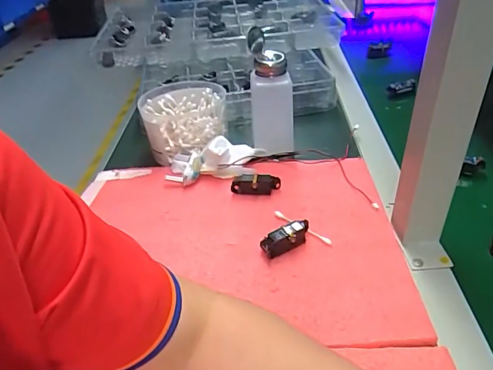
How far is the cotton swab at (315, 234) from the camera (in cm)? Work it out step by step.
Opposite edges: (274, 212), (331, 244)
Actual size ~ 6.9 cm
Size in pixels = sqrt((331 - 274)**2 + (244 - 212)**2) = 65 px
Focal length ~ 420 px
Depth = focal length * actual size / size in pixels = 420 * 6.9 / 65 = 44.6 cm
